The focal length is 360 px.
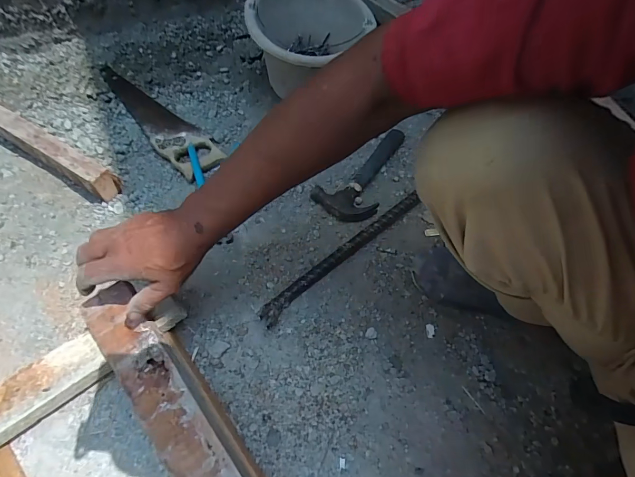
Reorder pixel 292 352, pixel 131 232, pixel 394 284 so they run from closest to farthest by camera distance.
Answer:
pixel 131 232 → pixel 292 352 → pixel 394 284

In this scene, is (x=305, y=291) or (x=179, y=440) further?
(x=305, y=291)

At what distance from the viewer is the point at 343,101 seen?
297 mm

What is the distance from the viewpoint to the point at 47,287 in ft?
1.973

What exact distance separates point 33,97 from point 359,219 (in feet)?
2.673

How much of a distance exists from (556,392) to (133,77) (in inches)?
42.72

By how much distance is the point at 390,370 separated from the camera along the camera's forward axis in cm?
55.4

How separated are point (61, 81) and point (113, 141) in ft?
0.920

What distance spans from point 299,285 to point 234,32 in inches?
30.87

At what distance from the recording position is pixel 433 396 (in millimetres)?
541

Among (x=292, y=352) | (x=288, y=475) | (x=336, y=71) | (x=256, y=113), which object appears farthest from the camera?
(x=256, y=113)

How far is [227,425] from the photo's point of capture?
0.474m

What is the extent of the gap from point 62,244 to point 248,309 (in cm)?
35.5

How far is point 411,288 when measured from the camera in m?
0.628

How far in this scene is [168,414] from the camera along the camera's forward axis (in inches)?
16.32

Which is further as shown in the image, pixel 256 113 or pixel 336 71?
pixel 256 113

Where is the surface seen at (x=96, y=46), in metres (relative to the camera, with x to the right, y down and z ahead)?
(-0.584, -0.507, 0.962)

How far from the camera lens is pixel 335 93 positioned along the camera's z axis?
0.297 metres

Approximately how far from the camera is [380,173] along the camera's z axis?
75.6 cm

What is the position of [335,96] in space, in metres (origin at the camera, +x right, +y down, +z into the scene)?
(0.015, -0.116, 0.298)

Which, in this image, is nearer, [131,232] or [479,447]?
[131,232]

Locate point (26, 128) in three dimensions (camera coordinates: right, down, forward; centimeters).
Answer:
(-57.0, -21.5, 71.2)

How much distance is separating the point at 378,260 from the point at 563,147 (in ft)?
1.418
